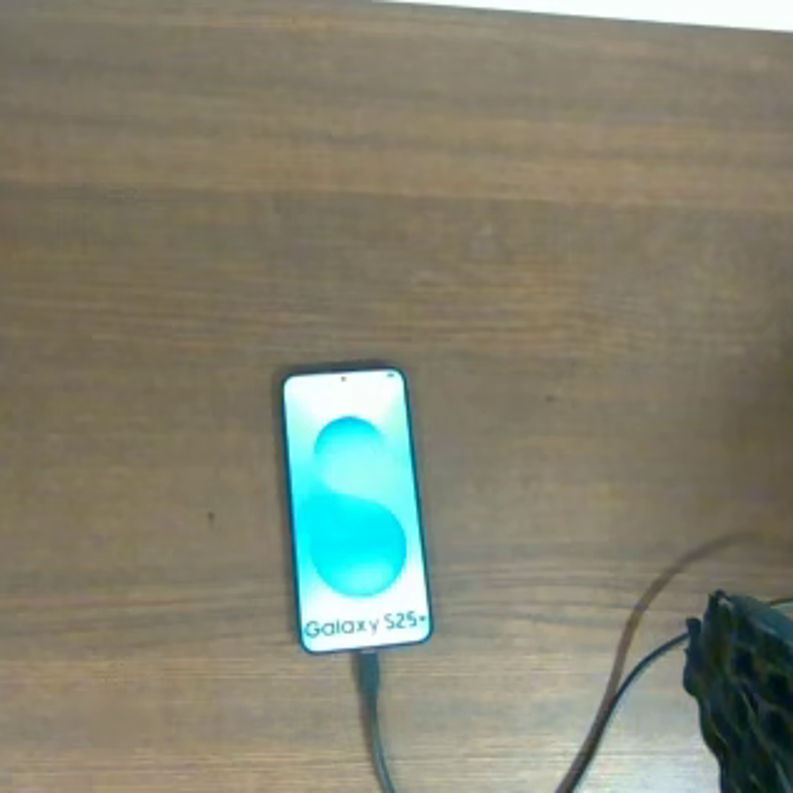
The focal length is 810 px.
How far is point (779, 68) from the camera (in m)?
0.597
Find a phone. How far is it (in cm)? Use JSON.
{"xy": [362, 584], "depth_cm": 46.0}
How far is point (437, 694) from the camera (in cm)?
45.6
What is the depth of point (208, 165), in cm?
52.2
